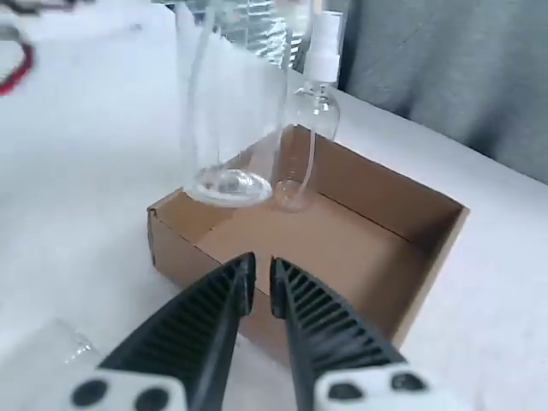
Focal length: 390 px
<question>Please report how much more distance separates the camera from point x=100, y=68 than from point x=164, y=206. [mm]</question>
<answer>228 mm</answer>
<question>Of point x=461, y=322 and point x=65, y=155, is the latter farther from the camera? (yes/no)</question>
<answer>yes</answer>
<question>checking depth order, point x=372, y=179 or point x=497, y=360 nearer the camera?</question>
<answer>point x=497, y=360</answer>
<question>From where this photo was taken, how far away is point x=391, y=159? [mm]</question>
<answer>414 mm</answer>
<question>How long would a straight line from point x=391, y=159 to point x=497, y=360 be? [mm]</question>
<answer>226 mm</answer>
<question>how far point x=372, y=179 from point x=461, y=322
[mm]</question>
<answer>120 mm</answer>
